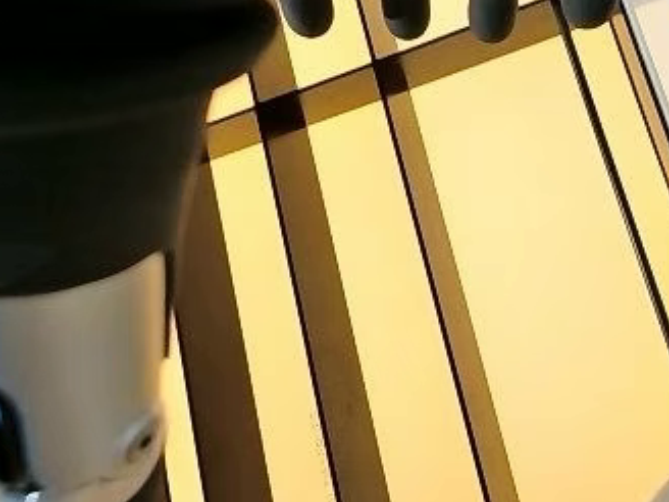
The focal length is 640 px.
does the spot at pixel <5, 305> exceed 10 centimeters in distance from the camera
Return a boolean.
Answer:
false
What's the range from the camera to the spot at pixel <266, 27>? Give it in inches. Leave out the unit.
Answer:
2.6
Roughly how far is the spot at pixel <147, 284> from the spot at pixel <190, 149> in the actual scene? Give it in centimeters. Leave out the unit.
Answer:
1.6
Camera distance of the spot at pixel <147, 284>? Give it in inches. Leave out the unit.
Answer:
2.9
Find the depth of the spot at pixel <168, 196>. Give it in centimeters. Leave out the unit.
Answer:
6.9
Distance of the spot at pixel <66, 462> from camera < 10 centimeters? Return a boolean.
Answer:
true
